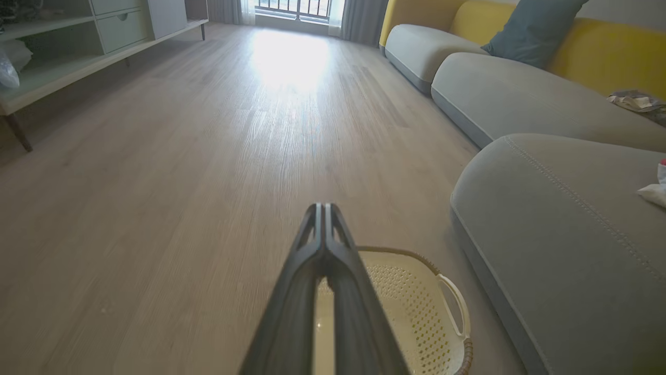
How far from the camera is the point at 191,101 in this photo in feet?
3.969

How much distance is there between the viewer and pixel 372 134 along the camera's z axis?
1.212 metres

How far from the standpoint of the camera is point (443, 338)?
0.426 metres

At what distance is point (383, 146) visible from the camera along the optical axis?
1128mm

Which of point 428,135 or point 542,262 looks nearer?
point 542,262

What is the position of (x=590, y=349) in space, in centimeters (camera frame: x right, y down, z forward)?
(37.2, 24.3, 33.6)

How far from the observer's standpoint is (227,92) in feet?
4.399

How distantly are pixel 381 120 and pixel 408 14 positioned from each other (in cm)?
162.9

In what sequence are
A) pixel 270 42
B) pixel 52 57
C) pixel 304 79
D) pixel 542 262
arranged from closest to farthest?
pixel 542 262 → pixel 52 57 → pixel 304 79 → pixel 270 42

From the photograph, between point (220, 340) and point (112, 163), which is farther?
point (112, 163)

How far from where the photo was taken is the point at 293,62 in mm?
1958

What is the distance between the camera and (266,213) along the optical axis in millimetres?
723

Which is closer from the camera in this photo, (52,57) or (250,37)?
(52,57)

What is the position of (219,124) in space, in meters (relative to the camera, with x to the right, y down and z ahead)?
(-0.474, -0.235, 1.076)

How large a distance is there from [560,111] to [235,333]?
114.0cm

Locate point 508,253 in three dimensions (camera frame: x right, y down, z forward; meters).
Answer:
(0.354, 0.147, 0.497)

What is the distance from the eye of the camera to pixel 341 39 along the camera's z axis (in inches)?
119.88

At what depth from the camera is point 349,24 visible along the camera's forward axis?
2997 mm

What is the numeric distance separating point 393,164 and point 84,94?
1.426 meters

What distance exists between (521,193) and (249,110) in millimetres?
1120

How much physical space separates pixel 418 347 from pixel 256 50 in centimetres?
226.7

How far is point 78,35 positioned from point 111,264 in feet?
3.354

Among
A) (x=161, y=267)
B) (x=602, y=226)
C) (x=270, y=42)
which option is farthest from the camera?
(x=270, y=42)
